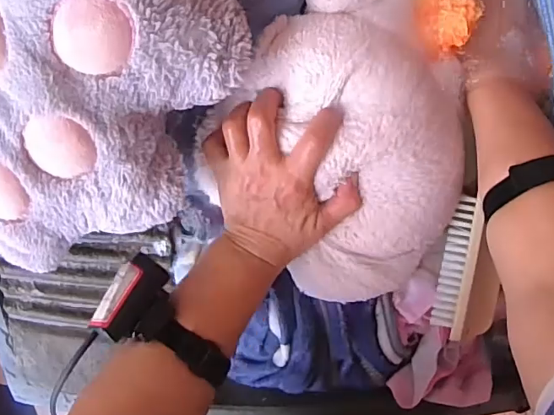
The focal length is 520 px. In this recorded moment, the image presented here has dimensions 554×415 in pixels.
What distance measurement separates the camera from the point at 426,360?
494 mm

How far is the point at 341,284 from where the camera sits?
434mm

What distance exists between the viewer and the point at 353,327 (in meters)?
0.47

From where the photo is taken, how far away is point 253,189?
0.40 metres

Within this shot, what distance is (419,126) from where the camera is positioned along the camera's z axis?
14.47 inches

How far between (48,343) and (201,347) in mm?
227

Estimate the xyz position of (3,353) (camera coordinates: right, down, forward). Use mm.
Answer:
(-314, 183, 525)

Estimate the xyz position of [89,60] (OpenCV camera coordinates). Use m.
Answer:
(-0.123, -0.089, 0.310)

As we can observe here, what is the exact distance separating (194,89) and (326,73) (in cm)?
9.7

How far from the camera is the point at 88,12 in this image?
0.938ft

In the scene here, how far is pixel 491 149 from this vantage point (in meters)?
0.36

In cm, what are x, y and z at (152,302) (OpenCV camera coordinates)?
(-8.9, 7.1, 36.3)

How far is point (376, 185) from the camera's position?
15.46 inches

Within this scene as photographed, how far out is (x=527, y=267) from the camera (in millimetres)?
303

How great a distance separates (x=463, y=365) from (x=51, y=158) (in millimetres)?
445
